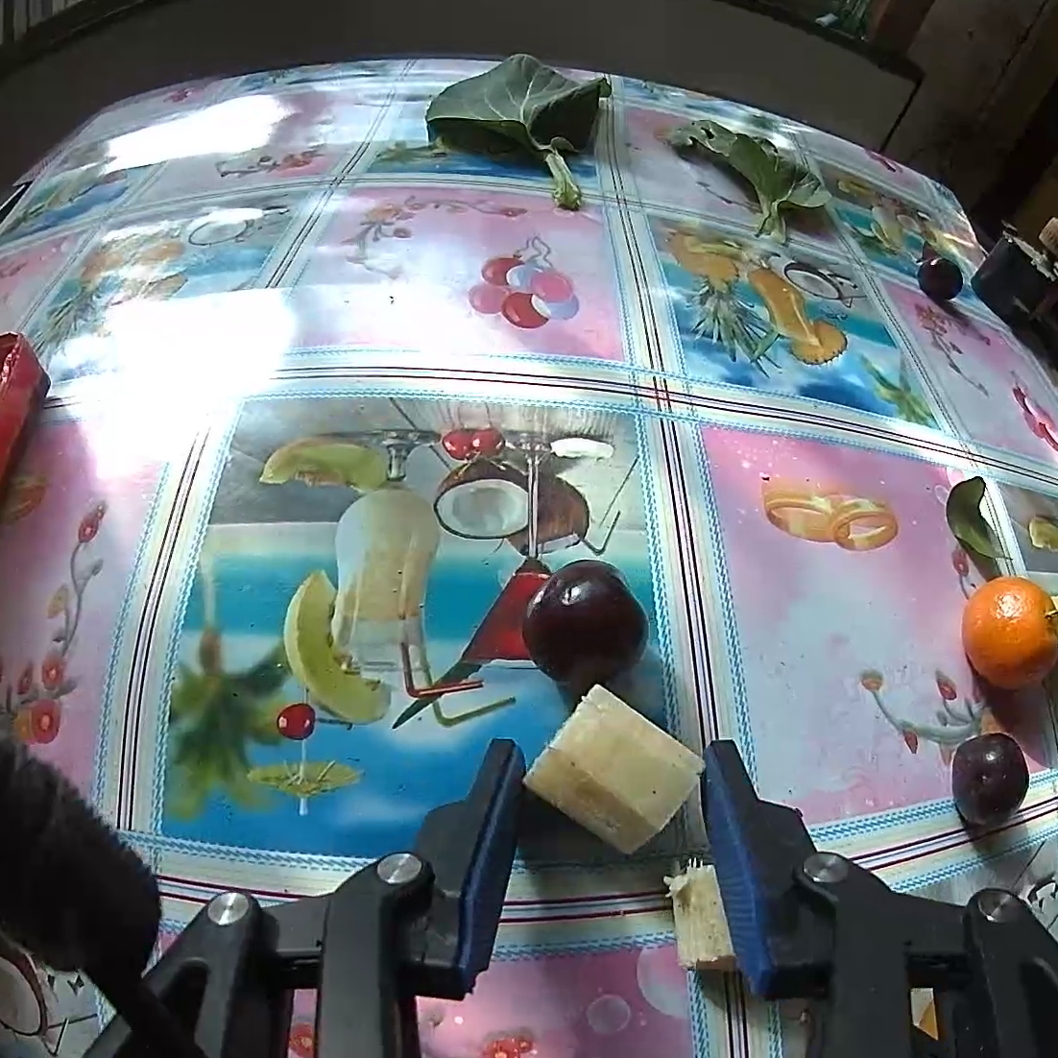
If the dark plum were picked up and set down at the dark box located at x=1020, y=271, it would have traveled across the image to the right.
the depth move for the dark box located at x=1020, y=271 to reach the pale sugarcane chunk, relative to the camera, is closer
The dark box located at x=1020, y=271 is placed, relative to the pale sugarcane chunk, to the right in this shot.
